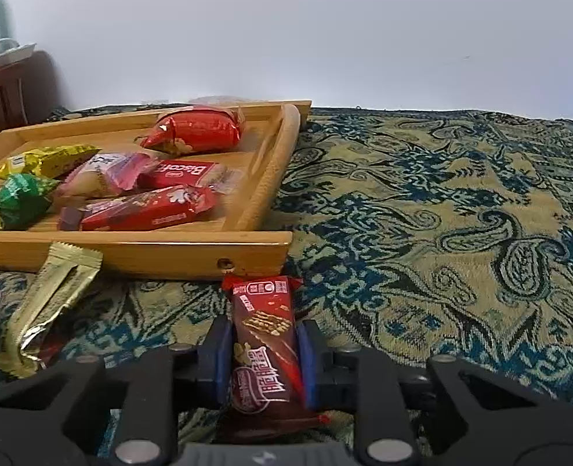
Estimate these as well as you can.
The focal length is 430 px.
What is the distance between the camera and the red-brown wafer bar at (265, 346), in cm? About 13.7 cm from the camera.
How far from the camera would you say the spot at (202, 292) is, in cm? Around 20.6 cm.
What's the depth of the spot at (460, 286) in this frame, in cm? Close to 19.9 cm.
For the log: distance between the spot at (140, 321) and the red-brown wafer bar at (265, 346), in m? Estimated: 0.081 m.
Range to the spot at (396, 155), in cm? The depth is 35.1 cm.
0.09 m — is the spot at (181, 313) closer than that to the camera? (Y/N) N.
